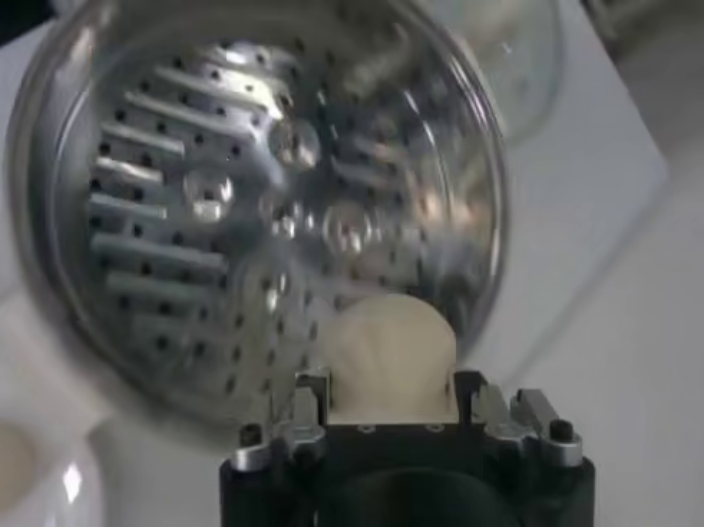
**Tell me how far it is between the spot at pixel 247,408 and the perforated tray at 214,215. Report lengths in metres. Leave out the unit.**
0.138

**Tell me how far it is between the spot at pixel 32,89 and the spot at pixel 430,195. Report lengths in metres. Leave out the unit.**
0.266

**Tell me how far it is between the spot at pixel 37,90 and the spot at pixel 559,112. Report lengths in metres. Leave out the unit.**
0.612

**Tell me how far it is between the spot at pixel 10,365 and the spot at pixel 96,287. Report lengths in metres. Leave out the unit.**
0.071

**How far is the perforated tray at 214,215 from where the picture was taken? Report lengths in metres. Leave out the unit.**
0.329

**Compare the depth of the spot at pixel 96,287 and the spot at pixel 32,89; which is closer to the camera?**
spot at pixel 32,89

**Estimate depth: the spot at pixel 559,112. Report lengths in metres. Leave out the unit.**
0.640

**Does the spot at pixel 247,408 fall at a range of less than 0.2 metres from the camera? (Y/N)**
N

